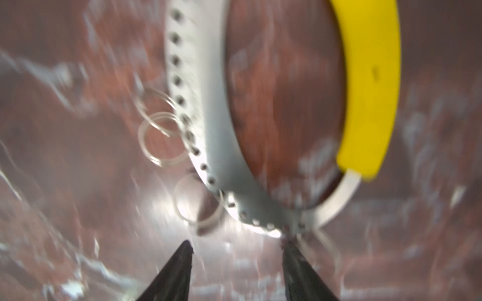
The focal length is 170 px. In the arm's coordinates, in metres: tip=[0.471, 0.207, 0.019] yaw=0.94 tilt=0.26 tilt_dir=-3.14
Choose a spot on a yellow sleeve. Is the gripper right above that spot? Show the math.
Yellow sleeve: at (370, 91)
Where the gripper would land: (234, 239)
Gap right in the picture ≈ 0.056 m
Gap up in the picture ≈ 0.077 m
Picture right, in the arm's axes = (cos(yaw), sin(yaw)) = (cos(0.94), sin(0.94)) = (0.590, 0.808)
Picture up, in the arm's axes = (-sin(yaw), cos(yaw)) = (-0.808, 0.590)
Move = gap right × picture right + gap up × picture up = 0.056 × (0.590, 0.808) + 0.077 × (-0.808, 0.590) = (-0.029, 0.091) m
Goal = tip + move = (0.471, 0.207) + (-0.029, 0.091) = (0.442, 0.298) m
Distance to move = √((-0.029)² + 0.091²) = 0.096 m
Lined up (within 0.02 m)? 0.096 ≥ 0.02, so no
